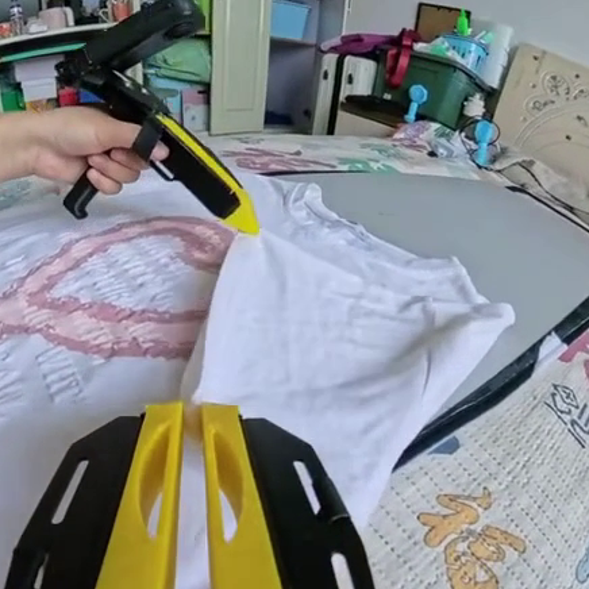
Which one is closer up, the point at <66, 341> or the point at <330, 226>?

I'd say the point at <66, 341>.

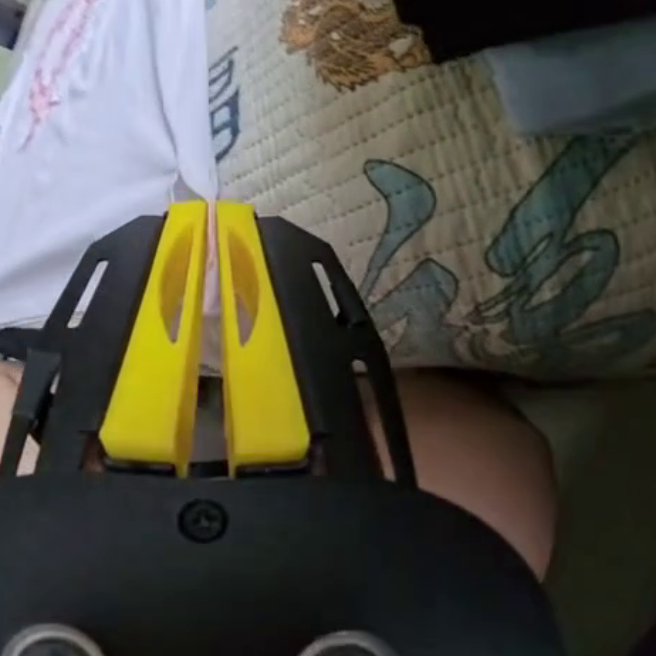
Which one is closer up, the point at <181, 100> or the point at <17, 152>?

I'd say the point at <181, 100>.

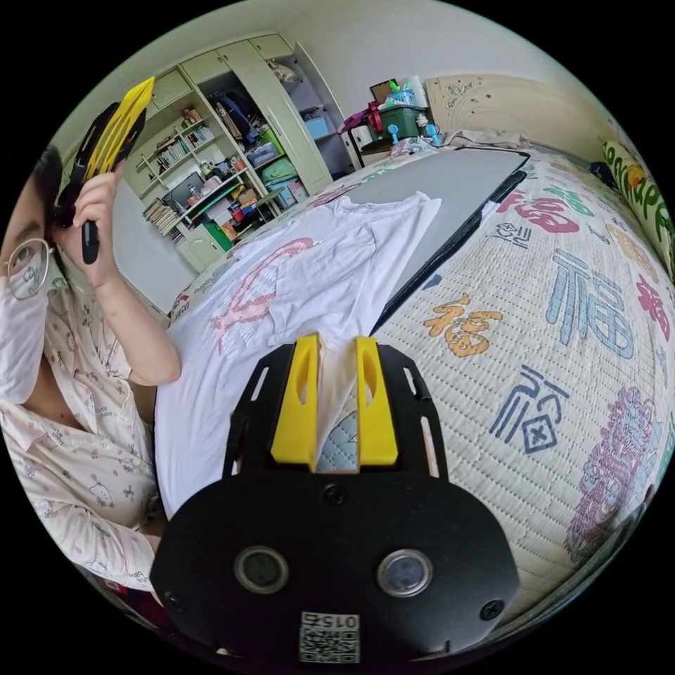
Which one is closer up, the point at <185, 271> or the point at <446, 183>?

I'd say the point at <446, 183>.

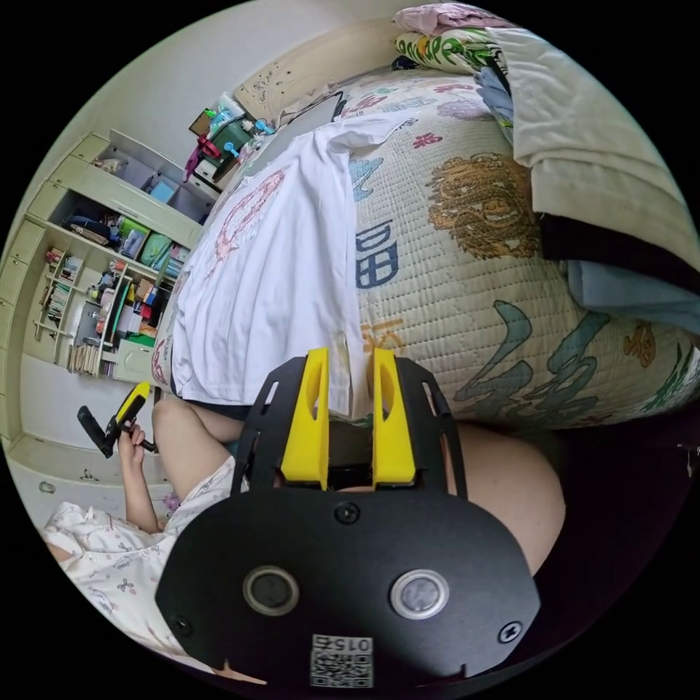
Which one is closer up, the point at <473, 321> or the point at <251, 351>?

I'd say the point at <473, 321>.

